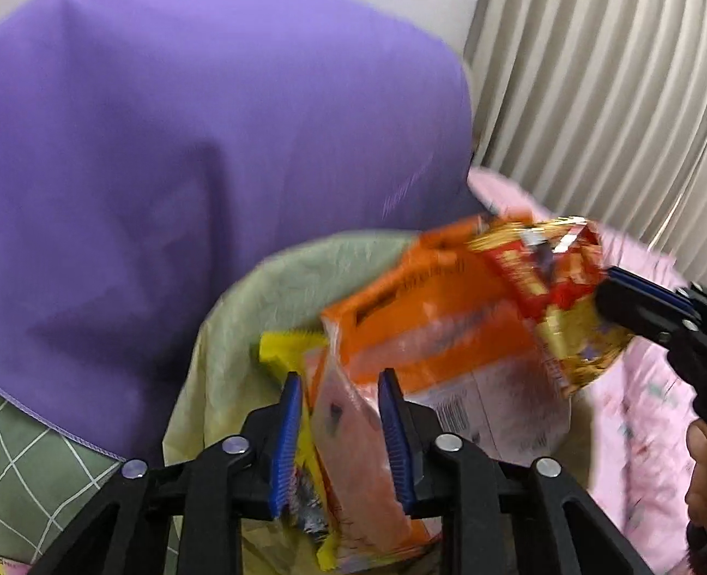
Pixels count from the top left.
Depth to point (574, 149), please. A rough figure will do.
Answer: 1462 millimeters
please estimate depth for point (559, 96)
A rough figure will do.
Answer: 1304 millimeters
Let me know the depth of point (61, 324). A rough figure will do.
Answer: 145 millimeters
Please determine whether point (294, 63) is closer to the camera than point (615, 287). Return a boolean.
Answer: false
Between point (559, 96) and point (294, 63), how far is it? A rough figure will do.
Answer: 1788 millimeters
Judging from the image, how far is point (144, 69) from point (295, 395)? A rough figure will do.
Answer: 176 millimeters
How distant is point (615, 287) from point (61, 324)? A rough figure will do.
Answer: 287 millimeters
